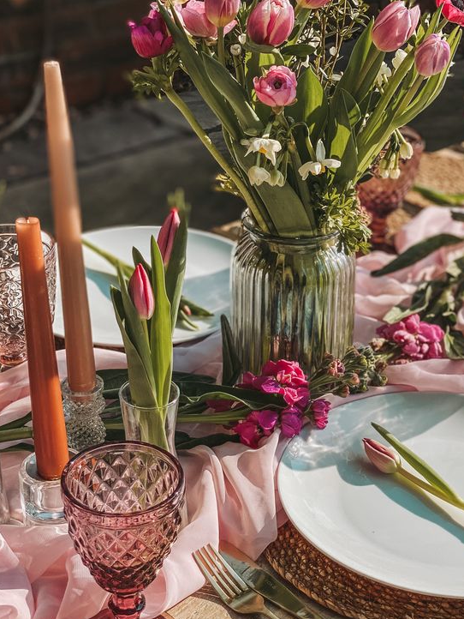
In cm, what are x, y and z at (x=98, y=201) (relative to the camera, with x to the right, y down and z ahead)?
(-41, -33, 307)

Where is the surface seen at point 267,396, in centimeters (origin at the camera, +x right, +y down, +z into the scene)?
(4, 9, 101)

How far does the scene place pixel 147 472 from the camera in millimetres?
813

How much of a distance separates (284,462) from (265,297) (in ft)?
0.56

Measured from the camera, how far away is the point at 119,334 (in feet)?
4.00

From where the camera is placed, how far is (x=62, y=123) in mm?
759

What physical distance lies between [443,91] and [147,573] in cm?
85

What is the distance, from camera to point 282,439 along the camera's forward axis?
3.33 feet

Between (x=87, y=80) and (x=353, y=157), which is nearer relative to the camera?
(x=353, y=157)

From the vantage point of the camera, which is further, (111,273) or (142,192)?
(142,192)

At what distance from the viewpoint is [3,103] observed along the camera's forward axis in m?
3.53

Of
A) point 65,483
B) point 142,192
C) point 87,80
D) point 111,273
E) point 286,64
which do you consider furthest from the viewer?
point 87,80

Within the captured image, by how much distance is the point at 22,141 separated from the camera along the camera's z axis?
11.5 feet

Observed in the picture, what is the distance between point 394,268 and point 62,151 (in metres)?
0.67

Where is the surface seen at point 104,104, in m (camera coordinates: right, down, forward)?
(-0.48, -0.78, 3.77)

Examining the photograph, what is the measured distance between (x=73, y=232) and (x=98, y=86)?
307 cm

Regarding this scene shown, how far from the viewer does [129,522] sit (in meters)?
0.74

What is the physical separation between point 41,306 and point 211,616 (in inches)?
11.9

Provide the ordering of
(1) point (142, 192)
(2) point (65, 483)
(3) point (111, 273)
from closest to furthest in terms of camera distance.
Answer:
(2) point (65, 483) → (3) point (111, 273) → (1) point (142, 192)

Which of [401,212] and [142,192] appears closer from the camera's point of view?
[401,212]

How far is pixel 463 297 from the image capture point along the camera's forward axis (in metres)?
1.27

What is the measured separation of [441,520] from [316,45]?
458 mm

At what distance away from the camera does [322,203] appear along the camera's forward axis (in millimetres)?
968
